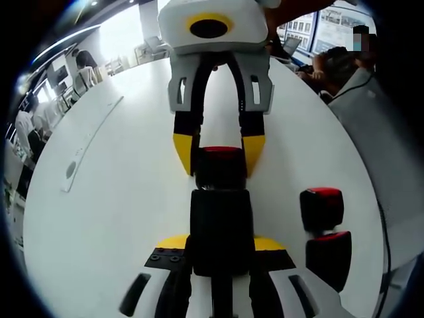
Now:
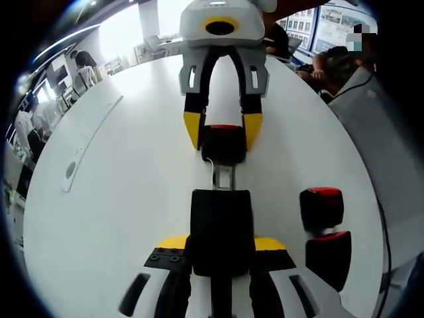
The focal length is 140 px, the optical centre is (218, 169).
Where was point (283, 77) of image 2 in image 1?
[283, 77]
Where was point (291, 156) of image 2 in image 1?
[292, 156]
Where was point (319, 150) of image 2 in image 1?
[320, 150]
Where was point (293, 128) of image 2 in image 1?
[294, 128]
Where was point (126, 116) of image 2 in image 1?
[126, 117]
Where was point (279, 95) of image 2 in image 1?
[280, 95]
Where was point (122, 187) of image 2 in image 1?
[122, 188]
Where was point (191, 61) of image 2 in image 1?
moved
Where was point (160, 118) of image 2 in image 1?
[160, 119]
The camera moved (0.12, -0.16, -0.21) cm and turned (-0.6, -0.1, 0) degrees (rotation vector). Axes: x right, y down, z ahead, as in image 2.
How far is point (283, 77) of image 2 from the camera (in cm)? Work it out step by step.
Match in image 1: (283, 77)
Lens distortion: too large to triangulate
Depth by eye: about 34.5 cm
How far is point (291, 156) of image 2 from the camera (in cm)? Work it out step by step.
Match in image 1: (292, 156)
Lens distortion: too large to triangulate
Depth by eye: about 18.2 cm
